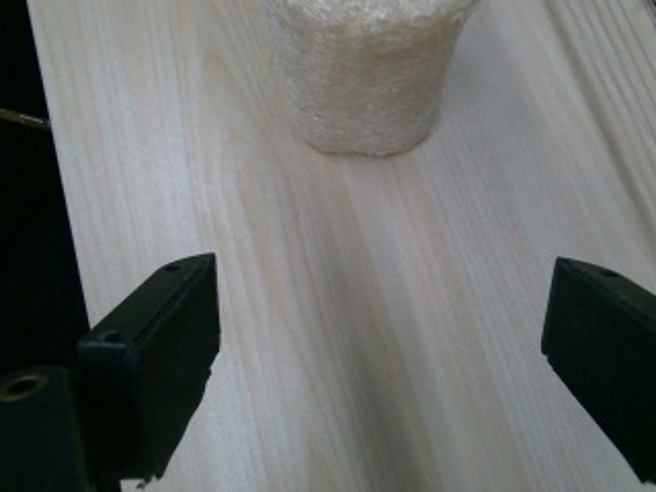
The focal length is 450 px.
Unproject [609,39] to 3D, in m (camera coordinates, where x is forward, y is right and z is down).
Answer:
(0.173, 0.112, -0.082)

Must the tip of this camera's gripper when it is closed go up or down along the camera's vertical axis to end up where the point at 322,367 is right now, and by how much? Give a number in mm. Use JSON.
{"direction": "down", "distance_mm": 37}

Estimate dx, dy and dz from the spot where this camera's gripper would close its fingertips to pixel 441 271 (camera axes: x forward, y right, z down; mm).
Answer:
(49, 30, 3)

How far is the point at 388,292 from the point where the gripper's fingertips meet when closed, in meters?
0.05

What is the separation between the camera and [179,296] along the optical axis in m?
0.08

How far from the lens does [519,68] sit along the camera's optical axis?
173 millimetres

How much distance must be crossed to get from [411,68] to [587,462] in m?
0.14

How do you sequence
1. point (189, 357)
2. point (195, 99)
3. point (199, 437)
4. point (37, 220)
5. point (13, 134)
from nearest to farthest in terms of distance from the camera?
point (189, 357)
point (199, 437)
point (195, 99)
point (37, 220)
point (13, 134)

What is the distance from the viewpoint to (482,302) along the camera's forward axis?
158mm

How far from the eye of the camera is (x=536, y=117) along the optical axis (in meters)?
0.17

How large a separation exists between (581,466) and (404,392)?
6.3 centimetres

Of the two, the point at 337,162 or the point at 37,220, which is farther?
the point at 37,220

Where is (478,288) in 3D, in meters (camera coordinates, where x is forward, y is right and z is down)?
(0.159, 0.054, 0.015)

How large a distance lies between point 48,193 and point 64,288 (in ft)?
0.21

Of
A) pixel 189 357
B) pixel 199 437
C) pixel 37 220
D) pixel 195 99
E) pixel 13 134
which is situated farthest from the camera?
pixel 13 134

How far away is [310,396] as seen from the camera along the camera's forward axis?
156 millimetres

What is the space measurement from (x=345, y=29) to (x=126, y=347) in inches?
3.24

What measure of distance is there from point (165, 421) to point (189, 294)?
0.02 metres

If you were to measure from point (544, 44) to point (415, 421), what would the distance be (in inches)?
6.02

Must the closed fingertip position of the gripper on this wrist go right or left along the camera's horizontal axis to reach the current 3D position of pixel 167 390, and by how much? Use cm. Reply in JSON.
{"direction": "left", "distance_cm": 3.7}

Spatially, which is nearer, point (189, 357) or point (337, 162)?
point (189, 357)

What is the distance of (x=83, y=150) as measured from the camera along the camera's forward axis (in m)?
0.18

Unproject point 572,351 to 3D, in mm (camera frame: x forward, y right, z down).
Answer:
(87, 49, 21)

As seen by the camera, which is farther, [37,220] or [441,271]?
[37,220]

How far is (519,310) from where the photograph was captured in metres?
0.16

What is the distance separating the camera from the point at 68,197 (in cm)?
17.3

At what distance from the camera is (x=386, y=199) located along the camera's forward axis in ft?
0.55
